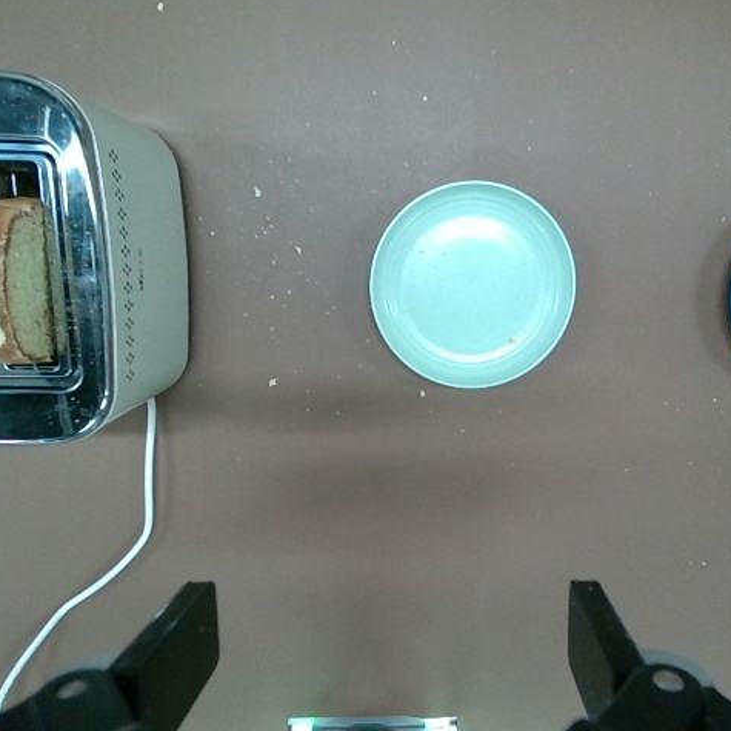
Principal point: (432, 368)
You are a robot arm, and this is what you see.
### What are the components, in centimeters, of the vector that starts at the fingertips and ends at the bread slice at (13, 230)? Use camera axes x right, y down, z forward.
(-24.4, -14.6, 19.3)

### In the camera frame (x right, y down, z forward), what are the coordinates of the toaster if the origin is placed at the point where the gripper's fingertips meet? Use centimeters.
(-25.5, -20.9, 21.3)

